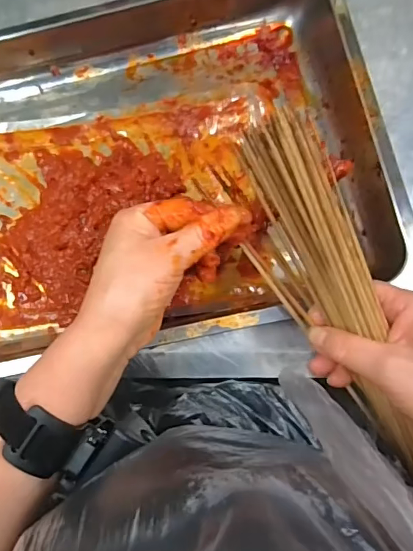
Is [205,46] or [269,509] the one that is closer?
[269,509]

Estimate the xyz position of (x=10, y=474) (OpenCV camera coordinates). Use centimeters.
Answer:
(-11.5, 11.6, 25.3)

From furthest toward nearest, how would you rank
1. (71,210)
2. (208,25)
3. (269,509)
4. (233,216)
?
(208,25), (71,210), (233,216), (269,509)

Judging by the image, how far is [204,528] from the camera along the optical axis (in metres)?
0.18

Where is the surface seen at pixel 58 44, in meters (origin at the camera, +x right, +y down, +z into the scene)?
(-0.140, -0.217, 0.419)

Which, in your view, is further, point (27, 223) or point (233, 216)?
point (27, 223)

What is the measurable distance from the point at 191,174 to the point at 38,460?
0.26m

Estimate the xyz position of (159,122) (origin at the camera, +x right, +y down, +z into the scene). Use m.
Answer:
(-0.044, -0.136, 0.408)

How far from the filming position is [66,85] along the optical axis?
0.42 m

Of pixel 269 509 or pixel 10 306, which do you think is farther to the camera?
pixel 10 306

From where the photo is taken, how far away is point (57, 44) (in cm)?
41.9

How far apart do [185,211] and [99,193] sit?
0.419 feet

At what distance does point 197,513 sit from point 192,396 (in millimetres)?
180

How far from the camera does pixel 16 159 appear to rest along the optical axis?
1.318ft

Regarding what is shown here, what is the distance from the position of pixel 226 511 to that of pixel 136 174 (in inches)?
10.93

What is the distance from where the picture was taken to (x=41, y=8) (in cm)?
43.2

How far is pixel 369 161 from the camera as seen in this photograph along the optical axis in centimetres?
37.7

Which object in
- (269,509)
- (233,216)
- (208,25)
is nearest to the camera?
(269,509)

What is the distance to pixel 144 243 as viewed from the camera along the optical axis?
0.891 feet

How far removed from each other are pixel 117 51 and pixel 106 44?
12 mm

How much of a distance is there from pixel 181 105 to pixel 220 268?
151mm

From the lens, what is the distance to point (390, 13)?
1.424ft

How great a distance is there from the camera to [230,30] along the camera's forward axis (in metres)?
0.42
